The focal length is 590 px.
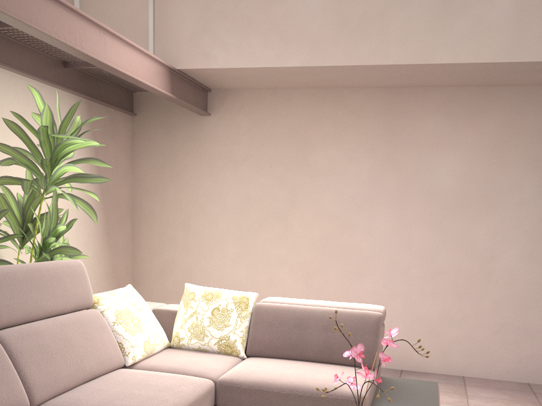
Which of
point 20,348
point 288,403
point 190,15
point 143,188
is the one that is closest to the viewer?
point 20,348

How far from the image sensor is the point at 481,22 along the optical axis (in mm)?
4113

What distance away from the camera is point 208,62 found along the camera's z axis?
4.59 meters

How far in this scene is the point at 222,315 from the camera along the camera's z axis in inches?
138

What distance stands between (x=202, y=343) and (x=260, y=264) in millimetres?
1763

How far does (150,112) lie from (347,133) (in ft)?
5.69

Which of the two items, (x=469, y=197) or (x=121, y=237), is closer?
(x=469, y=197)

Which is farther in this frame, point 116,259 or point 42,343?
point 116,259

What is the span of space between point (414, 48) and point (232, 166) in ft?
5.79

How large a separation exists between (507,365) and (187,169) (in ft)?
10.4

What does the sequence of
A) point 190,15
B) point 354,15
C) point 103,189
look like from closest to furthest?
1. point 354,15
2. point 190,15
3. point 103,189

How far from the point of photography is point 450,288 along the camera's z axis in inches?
186

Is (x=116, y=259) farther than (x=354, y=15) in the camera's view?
Yes

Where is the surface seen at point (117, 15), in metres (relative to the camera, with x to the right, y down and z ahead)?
(-1.12, -1.32, 4.79)

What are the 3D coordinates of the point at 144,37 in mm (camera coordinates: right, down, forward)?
(-926, -1164, 4733)

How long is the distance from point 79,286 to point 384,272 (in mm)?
2682

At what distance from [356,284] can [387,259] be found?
0.33 m

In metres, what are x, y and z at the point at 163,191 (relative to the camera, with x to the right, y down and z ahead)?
(-0.96, -0.09, 5.41)

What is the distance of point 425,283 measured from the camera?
477cm

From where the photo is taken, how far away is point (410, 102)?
16.0ft

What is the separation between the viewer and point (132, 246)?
5456 millimetres

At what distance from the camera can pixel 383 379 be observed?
141 inches

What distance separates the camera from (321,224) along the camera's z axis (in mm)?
5018
